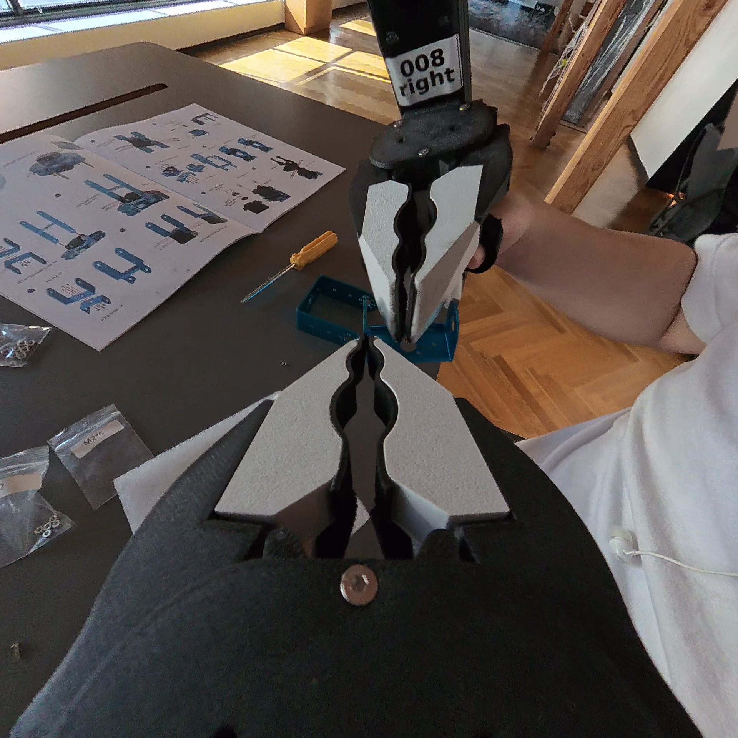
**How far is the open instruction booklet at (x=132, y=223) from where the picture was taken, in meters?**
approximately 0.322m

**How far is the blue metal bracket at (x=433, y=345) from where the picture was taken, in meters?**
approximately 0.154m

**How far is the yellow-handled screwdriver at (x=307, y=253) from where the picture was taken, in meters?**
approximately 0.337m

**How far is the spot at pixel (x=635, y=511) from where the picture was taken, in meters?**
approximately 0.193m

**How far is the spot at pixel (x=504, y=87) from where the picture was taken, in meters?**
approximately 4.855m

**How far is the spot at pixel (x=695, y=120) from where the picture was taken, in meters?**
approximately 3.252m

